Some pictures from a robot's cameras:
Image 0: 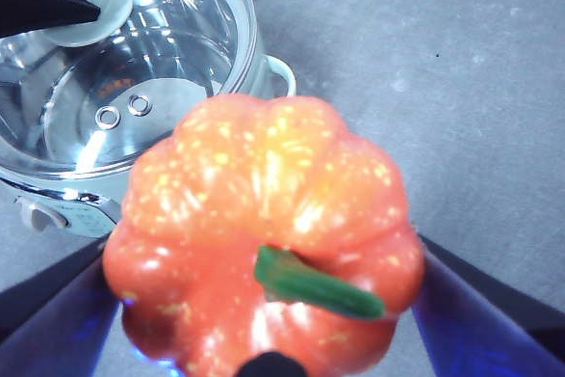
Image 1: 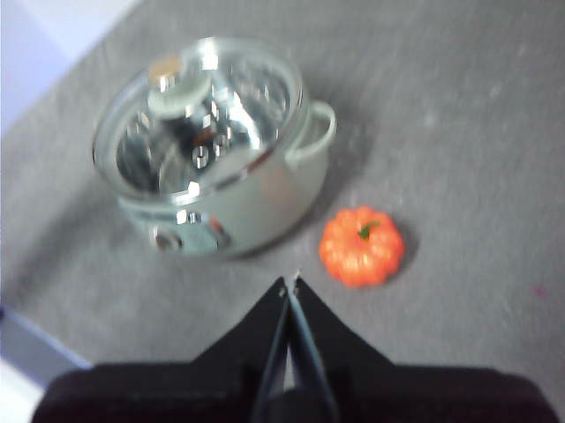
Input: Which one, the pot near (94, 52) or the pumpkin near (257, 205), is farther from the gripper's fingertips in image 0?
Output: the pot
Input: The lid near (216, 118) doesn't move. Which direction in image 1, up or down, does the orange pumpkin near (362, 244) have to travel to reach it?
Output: up
